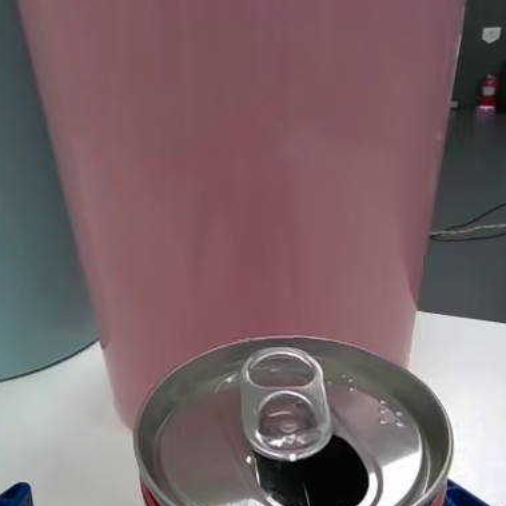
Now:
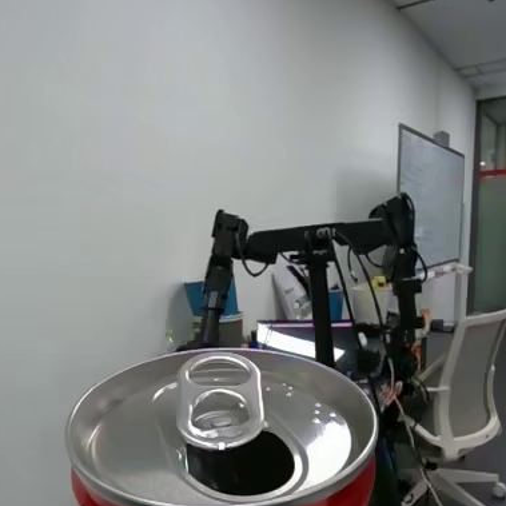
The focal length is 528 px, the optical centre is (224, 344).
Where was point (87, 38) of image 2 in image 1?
out of view
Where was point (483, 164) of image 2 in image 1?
out of view
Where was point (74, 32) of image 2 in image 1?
out of view
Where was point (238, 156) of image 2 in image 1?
out of view
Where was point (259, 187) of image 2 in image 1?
out of view
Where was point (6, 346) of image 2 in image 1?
out of view
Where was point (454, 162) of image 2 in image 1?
out of view
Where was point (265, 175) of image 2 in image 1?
out of view
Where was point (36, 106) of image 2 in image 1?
out of view
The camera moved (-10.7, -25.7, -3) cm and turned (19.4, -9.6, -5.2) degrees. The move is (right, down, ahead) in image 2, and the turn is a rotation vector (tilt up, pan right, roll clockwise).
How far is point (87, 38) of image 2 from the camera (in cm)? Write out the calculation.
Match in image 1: out of view, so can't triangulate
Depth: about 159.1 cm
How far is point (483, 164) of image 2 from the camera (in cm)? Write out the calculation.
Match in image 1: out of view, so can't triangulate
Depth: about 617.2 cm
